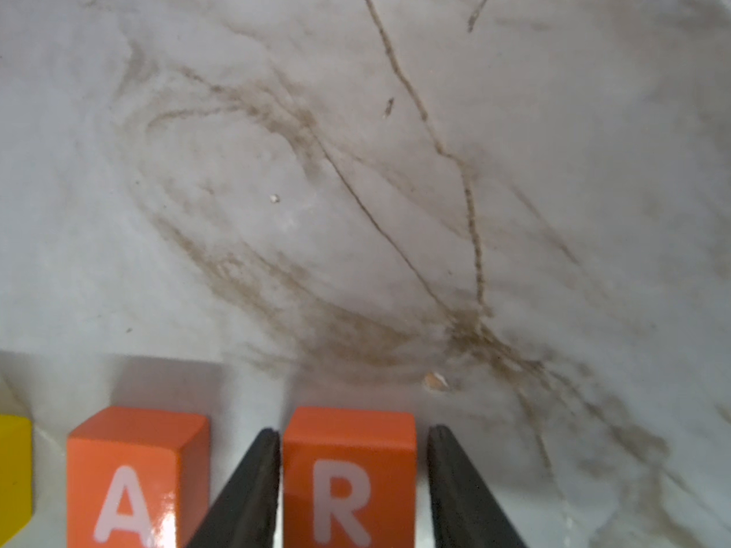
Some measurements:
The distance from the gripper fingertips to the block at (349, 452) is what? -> 0.5 inches
